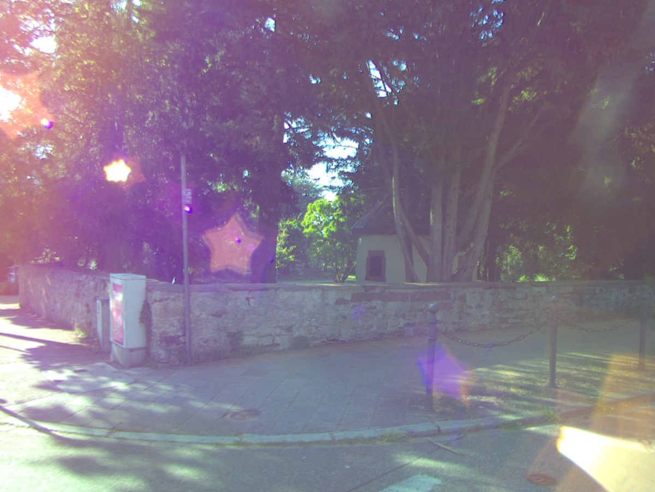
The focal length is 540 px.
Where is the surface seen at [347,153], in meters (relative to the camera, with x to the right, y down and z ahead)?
(0.49, -2.27, 14.03)

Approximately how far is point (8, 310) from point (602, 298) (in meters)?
17.2

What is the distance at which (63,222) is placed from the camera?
13604 millimetres

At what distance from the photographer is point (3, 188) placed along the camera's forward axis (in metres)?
14.3

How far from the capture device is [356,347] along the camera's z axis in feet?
27.6

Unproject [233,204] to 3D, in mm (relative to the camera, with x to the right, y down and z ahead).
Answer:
(-3967, -1669, 22630)

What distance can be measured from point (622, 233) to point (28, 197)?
19.8 metres

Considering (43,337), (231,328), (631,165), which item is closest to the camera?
(231,328)

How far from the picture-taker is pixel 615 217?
1650 centimetres

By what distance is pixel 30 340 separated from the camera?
9.66 metres

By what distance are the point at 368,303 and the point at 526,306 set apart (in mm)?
4178

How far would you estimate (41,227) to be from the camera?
1279 cm

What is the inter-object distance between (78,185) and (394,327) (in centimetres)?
933

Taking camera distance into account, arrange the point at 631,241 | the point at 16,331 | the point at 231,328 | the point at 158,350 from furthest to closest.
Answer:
1. the point at 631,241
2. the point at 16,331
3. the point at 231,328
4. the point at 158,350

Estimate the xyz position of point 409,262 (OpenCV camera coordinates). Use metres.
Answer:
(1.95, 0.39, 13.10)

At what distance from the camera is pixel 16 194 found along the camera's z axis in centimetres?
1423

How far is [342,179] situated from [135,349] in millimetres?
8241

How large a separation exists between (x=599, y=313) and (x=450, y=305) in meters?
4.87

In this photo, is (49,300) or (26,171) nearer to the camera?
(49,300)

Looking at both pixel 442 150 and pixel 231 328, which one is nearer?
pixel 231 328

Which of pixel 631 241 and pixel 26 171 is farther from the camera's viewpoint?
pixel 631 241

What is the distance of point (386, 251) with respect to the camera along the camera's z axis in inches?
655

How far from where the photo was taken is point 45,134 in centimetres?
1213
